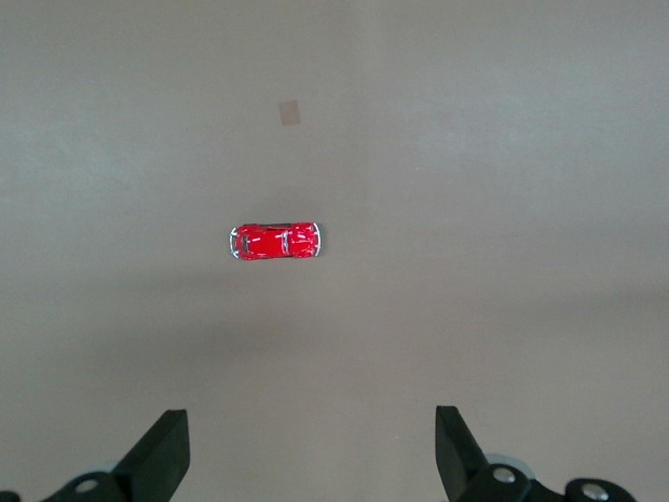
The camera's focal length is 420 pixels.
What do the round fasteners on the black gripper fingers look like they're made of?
They look like they're made of silvery metal.
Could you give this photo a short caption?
Red toy car seen from above
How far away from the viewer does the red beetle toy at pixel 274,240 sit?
52.6 cm from the camera.
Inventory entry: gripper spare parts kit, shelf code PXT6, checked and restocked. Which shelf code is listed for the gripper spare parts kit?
PXT6
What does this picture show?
A small red toy car sits on a plain greyish-beige surface, with two black gripper fingers reaching in from the bottom edge.
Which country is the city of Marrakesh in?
Morocco
